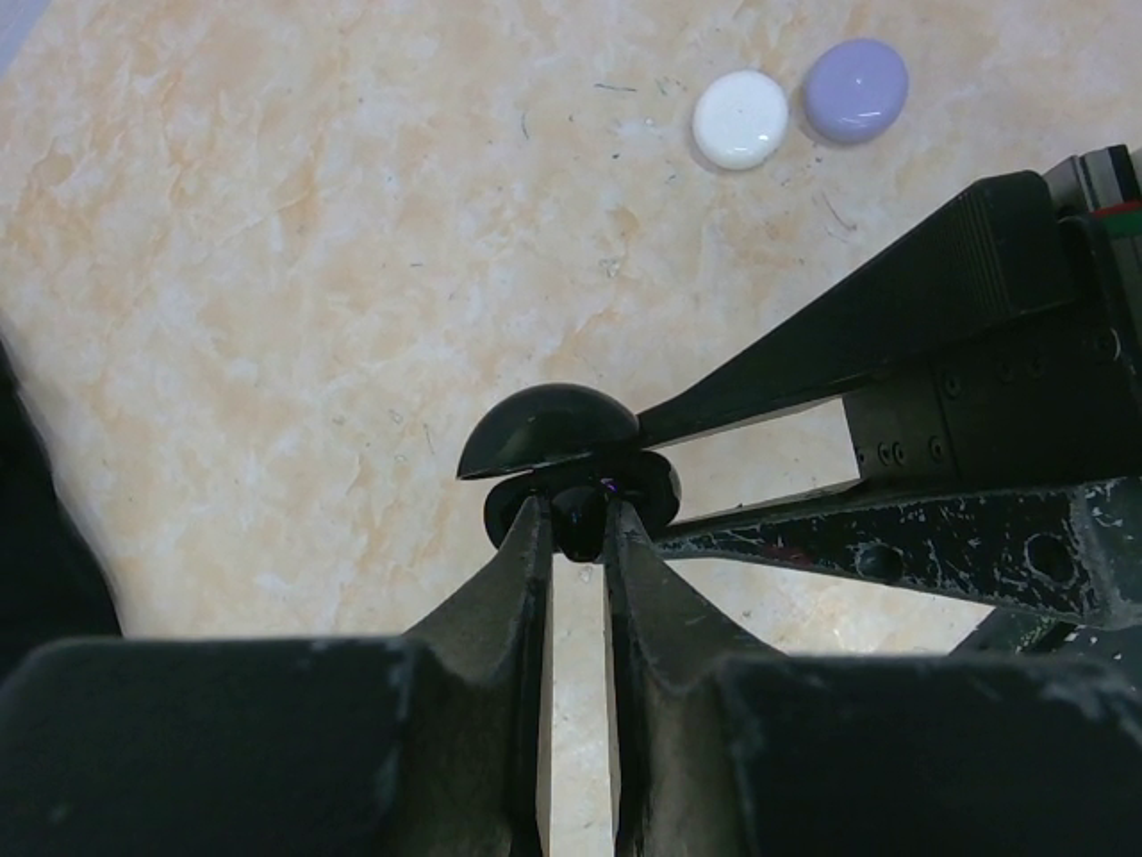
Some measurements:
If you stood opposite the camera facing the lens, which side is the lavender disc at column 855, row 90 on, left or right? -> left
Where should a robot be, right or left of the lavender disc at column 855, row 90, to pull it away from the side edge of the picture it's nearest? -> left
